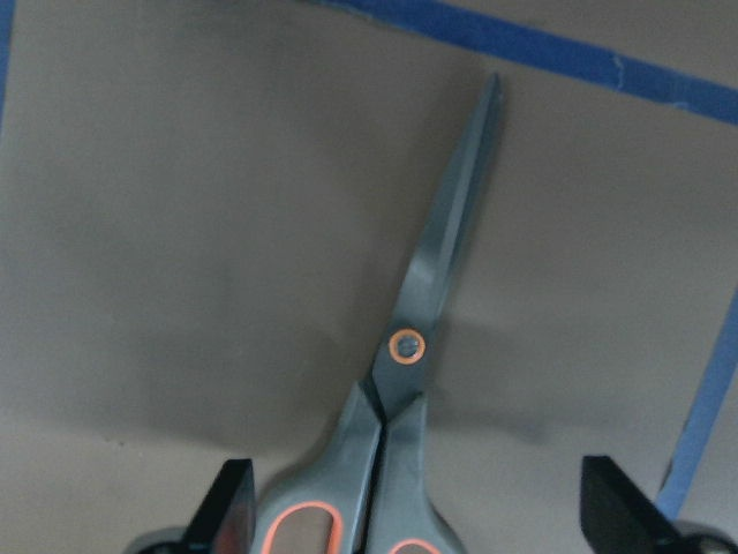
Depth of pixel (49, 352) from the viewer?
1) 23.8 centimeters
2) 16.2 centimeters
2) 16.2 centimeters
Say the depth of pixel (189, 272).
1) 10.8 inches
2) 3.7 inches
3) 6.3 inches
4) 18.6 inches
3) 6.3 inches
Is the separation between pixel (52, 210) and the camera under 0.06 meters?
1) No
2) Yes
1) No
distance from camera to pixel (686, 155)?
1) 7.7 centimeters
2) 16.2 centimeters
2) 16.2 centimeters
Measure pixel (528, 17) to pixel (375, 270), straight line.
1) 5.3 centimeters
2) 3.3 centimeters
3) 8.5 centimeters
3) 8.5 centimeters
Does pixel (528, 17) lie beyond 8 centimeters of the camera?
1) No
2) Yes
2) Yes
